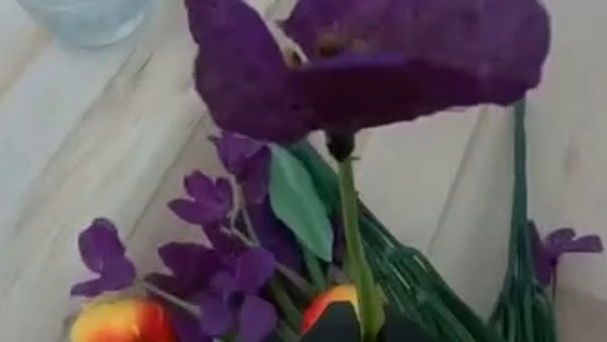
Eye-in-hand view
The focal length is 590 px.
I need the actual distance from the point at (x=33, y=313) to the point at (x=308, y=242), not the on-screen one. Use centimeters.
approx. 11.7 cm
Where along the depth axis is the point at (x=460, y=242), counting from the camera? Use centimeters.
approx. 24.6 cm
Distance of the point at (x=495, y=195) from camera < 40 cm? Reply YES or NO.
YES
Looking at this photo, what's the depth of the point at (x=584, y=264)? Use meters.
approx. 0.239 m
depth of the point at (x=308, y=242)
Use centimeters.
approx. 21.1 cm
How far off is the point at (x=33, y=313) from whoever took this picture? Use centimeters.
approx. 23.2 cm
